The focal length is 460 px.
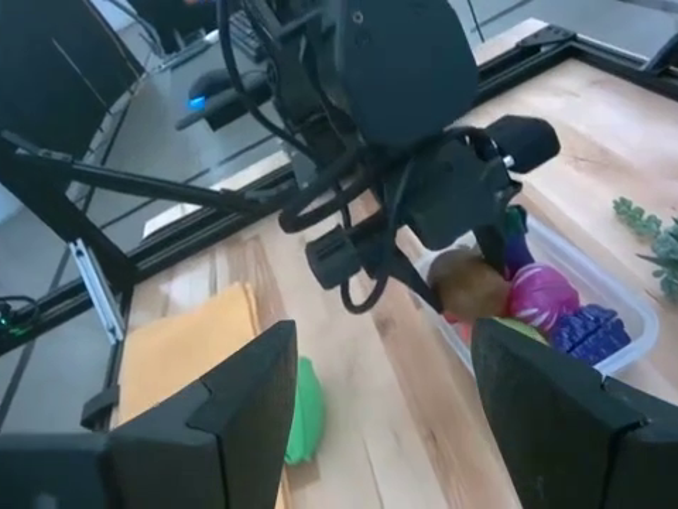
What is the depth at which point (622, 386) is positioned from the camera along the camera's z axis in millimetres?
70

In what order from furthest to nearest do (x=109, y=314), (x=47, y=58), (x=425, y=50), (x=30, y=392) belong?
(x=47, y=58) → (x=30, y=392) → (x=109, y=314) → (x=425, y=50)

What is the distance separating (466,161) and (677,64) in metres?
0.448

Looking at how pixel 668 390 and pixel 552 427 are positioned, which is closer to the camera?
pixel 552 427

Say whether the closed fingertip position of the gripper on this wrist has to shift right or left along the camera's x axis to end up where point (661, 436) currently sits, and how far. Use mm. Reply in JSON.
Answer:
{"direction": "right", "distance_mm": 28}

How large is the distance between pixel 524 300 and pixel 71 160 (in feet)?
1.806

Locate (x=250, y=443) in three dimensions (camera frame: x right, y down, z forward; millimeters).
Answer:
(-13, 29, 69)

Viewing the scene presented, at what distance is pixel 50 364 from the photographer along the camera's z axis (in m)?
2.203

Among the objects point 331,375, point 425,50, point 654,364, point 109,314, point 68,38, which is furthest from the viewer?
point 68,38

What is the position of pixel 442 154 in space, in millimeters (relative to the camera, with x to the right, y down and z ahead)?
(59, -57, 261)

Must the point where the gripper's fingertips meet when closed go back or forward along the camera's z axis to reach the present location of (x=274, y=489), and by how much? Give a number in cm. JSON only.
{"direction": "back", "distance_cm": 2.4}

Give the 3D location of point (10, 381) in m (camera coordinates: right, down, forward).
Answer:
(-1.607, 0.618, 2.235)

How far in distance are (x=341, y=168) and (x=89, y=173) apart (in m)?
0.447

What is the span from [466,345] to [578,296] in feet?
0.313

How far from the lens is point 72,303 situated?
2.322 feet

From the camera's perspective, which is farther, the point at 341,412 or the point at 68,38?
the point at 68,38

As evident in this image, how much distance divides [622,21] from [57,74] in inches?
166.27

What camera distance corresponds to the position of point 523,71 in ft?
2.133

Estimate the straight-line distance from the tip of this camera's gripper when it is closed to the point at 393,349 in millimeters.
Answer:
328

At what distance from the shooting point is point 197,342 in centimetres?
52.3

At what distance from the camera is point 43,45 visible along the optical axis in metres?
3.842

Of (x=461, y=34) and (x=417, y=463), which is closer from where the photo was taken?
(x=461, y=34)

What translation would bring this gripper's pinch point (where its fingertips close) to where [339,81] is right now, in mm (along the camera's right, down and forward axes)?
(-11, -94, 91)

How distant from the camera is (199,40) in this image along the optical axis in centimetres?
146.4

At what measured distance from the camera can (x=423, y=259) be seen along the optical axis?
45.5cm

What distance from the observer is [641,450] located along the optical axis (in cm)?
5.4

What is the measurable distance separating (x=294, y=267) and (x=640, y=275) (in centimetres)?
36.2
